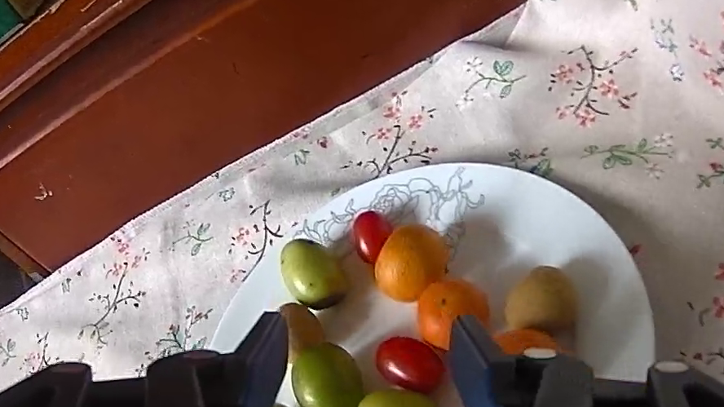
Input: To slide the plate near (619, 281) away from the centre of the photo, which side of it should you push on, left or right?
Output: Left
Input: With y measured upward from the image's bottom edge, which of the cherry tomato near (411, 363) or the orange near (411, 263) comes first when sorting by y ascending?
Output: The cherry tomato
